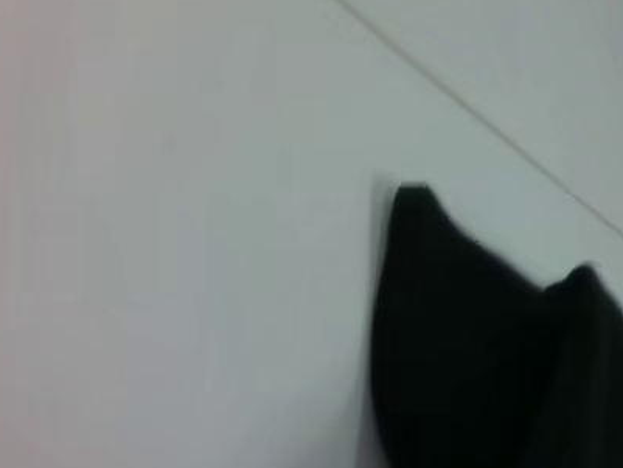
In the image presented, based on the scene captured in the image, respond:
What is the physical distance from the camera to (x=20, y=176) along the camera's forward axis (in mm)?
226

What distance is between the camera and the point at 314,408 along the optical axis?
0.811 feet

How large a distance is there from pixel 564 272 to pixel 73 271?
0.204 m

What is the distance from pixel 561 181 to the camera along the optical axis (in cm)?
39.3

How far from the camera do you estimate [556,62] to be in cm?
44.6

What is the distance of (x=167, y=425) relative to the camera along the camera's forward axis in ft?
0.711

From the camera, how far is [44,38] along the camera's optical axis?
252 mm

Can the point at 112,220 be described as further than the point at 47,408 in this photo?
Yes

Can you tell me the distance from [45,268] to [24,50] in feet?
0.203

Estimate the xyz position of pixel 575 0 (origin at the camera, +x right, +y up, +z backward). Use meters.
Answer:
(0.139, 0.122, -0.498)

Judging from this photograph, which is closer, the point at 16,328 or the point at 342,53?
the point at 16,328

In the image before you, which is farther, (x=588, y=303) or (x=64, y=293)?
(x=588, y=303)

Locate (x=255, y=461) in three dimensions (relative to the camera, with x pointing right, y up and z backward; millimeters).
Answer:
(-13, -55, -227)

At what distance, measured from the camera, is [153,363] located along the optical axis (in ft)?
0.731

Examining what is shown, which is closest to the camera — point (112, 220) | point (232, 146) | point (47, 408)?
point (47, 408)

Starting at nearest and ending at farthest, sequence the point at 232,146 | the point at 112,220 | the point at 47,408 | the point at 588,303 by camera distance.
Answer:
the point at 47,408 < the point at 112,220 < the point at 232,146 < the point at 588,303

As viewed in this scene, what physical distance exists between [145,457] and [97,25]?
123 mm

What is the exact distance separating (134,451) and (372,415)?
0.248ft

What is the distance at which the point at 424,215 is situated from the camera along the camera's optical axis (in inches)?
12.33

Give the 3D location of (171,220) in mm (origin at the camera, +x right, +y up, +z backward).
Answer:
(-36, 4, -249)

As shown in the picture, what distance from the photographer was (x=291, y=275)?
26.6 cm

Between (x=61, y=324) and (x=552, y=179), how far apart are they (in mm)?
238

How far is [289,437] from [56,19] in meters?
0.126
